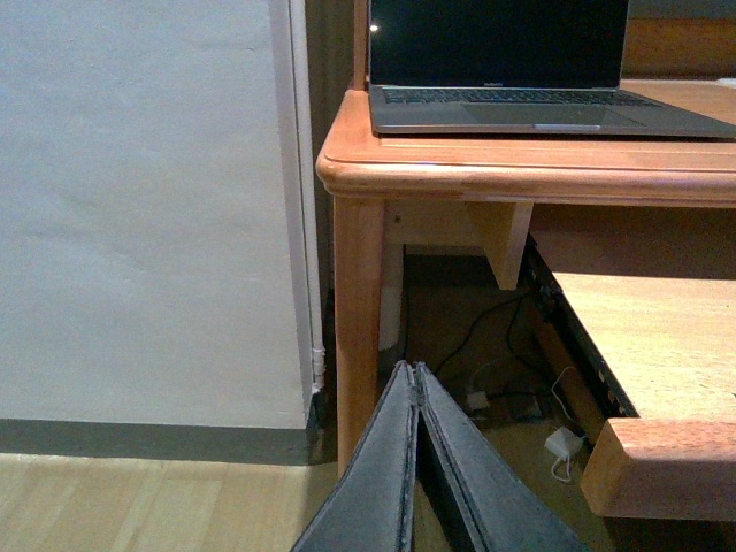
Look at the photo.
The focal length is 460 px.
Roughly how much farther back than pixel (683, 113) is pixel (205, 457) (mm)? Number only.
535
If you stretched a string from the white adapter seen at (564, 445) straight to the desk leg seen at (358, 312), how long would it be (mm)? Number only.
819
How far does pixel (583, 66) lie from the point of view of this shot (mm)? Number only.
538
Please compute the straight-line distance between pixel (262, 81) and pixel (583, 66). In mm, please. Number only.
388
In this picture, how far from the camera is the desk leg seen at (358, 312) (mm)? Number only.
391
